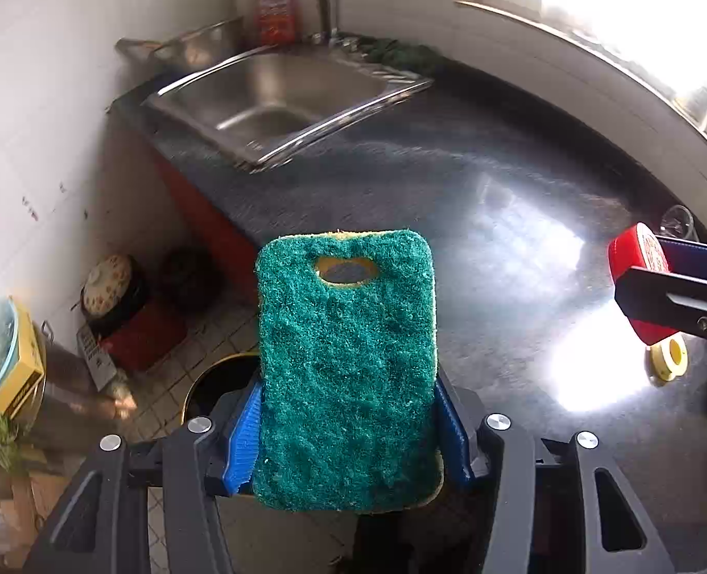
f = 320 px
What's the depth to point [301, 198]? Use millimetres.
Around 322 millimetres.
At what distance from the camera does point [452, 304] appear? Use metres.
It's roughly 0.26 metres from the lens.
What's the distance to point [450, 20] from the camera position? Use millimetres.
Estimated at 428 millimetres.
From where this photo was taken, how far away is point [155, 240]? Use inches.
It's roughly 39 inches from the lens.
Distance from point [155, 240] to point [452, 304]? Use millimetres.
About 1099 millimetres.
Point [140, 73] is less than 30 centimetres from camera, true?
No
